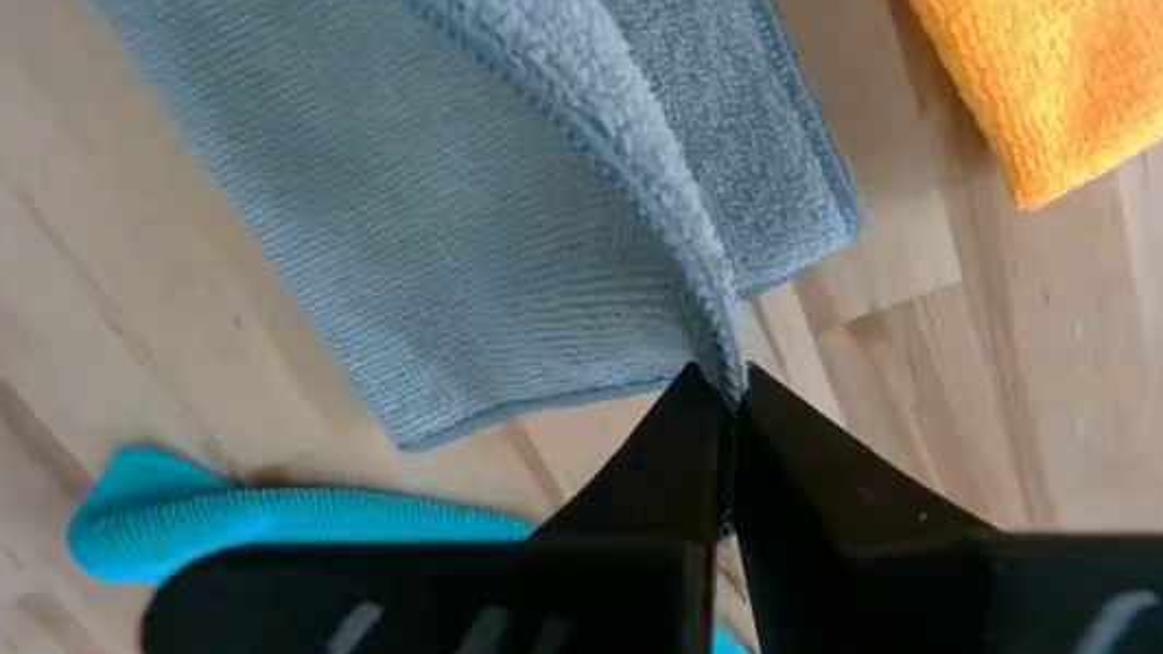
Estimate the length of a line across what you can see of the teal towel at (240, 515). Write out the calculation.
Actual size ≈ 11.9 cm
Opposite edges: (77, 515), (503, 515)
Size in pixels = 503 - 77 = 426 px
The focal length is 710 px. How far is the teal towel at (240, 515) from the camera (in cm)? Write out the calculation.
Depth = focal length · actual size / size in pixels = 710 · 11.9 / 426 = 19.8 cm
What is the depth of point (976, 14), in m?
0.15
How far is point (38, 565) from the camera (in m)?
0.23
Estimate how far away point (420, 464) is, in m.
0.21
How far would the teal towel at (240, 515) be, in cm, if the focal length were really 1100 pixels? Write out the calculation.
Depth = focal length · actual size / size in pixels = 1100 · 11.9 / 426 = 30.7 cm
